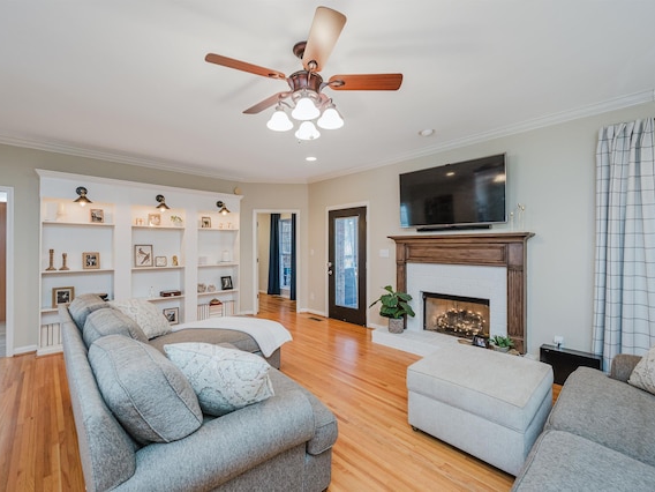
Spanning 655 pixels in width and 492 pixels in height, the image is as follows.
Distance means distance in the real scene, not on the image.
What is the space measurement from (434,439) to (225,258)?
4454 millimetres

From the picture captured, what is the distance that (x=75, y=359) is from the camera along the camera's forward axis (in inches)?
56.8

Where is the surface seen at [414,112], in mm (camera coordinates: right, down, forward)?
(876, -1344, 3164)

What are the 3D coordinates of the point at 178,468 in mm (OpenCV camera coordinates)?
(-529, 785, 1094)

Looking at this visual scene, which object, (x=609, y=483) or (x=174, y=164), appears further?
(x=174, y=164)

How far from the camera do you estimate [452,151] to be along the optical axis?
4.12m

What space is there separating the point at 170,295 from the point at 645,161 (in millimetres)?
5788

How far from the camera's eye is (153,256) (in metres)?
4.82

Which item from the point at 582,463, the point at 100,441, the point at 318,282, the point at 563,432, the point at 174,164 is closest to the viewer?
the point at 100,441

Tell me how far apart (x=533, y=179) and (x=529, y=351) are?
1.90 metres

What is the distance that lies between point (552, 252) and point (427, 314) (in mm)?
1704

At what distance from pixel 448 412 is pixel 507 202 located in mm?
2531

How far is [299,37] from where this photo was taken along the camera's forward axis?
2032 mm

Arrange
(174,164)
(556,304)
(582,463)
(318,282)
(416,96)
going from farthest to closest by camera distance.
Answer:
(318,282) → (174,164) → (556,304) → (416,96) → (582,463)

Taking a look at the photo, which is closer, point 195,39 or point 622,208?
point 195,39

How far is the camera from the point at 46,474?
180cm

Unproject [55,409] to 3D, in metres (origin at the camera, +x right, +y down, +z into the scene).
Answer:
(-2.22, 1.33, 2.51)

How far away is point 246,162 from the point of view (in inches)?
195

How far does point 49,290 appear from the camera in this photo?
3.97 m

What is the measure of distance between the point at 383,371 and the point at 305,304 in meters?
3.15

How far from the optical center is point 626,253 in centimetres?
284

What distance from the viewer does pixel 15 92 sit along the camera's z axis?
2677 mm

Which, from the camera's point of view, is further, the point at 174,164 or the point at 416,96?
the point at 174,164
